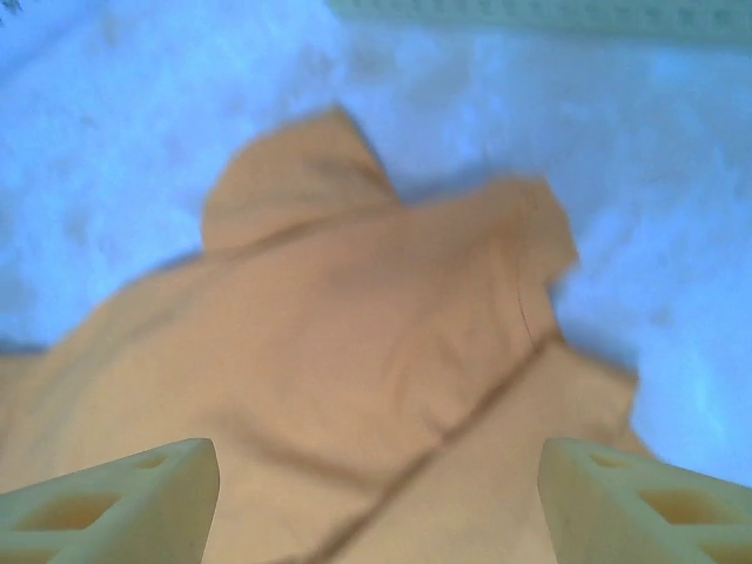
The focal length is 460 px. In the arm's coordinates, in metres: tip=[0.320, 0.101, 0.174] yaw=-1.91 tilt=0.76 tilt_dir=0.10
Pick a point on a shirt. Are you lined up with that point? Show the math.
Shirt: at (376, 341)
Going straight down, the gripper lands at: (495, 418)
Offset right in the image: about -0.063 m
Offset up in the image: about 0.043 m
Image right, in the arm's axes = (cos(yaw), sin(yaw)) = (cos(-1.91), sin(-1.91)) = (-0.333, -0.943)
Image up, in the arm's axes = (-sin(yaw), cos(yaw)) = (0.943, -0.333)
Move = offset right * image right + offset up * image up = -0.063 * (-0.333, -0.943) + 0.043 * (0.943, -0.333) = (0.062, 0.045) m
Goal = tip + move = (0.320, 0.101) + (0.062, 0.045) = (0.382, 0.146) m
Length of the move = sqrt(0.062^2 + 0.045^2) = 0.077 m
Lined up (within 0.02 m)? 0.077 >= 0.02, so no
